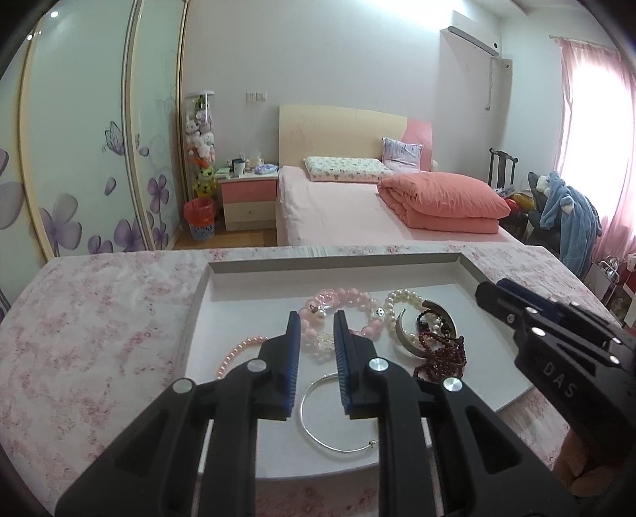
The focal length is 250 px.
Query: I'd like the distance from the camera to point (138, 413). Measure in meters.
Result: about 0.124 meters
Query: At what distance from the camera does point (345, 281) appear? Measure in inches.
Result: about 10.7 inches
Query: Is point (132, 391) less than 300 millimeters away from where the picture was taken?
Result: yes
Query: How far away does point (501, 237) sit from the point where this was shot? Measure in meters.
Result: about 1.150 meters
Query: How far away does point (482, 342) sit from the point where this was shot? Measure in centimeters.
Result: about 20.4 centimeters
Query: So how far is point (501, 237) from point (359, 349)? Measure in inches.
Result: about 59.9 inches
